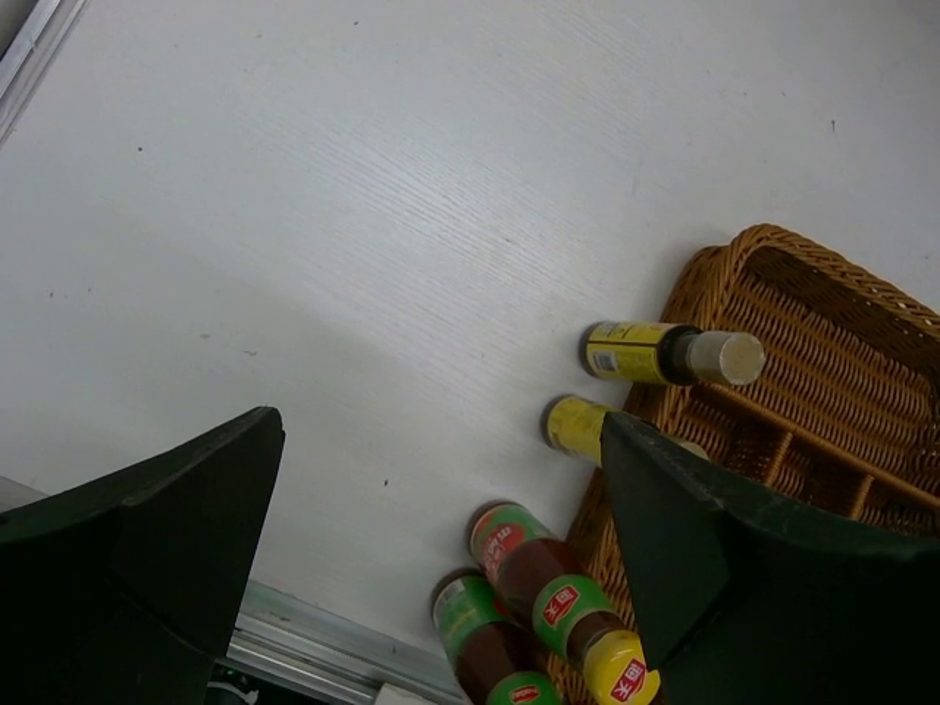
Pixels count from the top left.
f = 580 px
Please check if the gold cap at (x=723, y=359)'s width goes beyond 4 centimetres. No
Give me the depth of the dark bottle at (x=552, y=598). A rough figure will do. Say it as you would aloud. Twenty-nine centimetres
